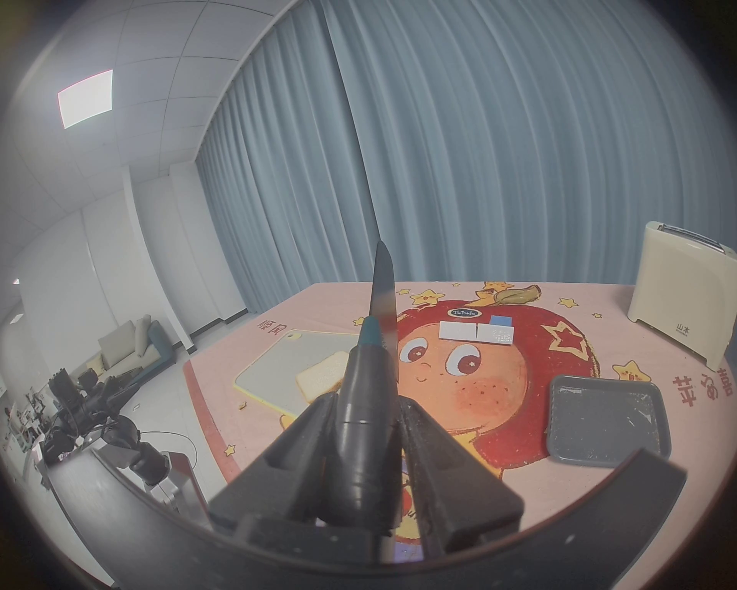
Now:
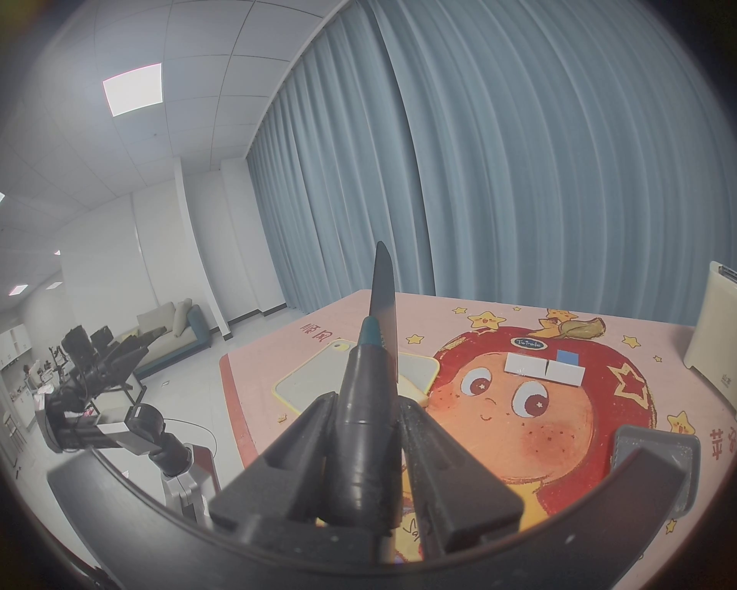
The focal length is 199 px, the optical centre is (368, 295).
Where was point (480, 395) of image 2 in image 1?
[416, 361]
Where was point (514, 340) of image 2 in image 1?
[450, 311]
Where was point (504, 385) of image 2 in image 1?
[439, 350]
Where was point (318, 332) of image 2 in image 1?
[273, 327]
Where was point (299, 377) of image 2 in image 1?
[256, 368]
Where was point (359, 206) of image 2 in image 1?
[310, 203]
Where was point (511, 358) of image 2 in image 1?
[445, 326]
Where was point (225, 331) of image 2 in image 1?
[188, 344]
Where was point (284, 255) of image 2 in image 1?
[240, 259]
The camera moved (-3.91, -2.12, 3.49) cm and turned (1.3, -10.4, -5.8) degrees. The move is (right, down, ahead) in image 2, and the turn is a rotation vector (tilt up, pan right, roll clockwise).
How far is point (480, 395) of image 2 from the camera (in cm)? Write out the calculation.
Same point in image 1: (416, 361)
Lens distortion: too large to triangulate
Depth ≈ 22.9 cm
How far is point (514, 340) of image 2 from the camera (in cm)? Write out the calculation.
Same point in image 1: (450, 311)
Lens distortion: too large to triangulate
Depth ≈ 30.9 cm
